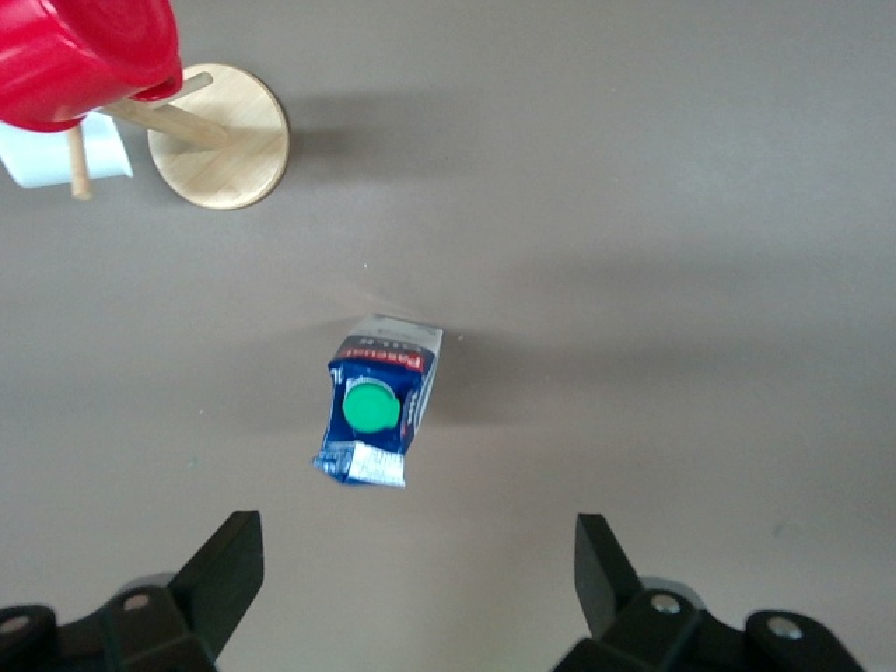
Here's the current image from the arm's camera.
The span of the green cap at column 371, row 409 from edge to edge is 0.034 m.
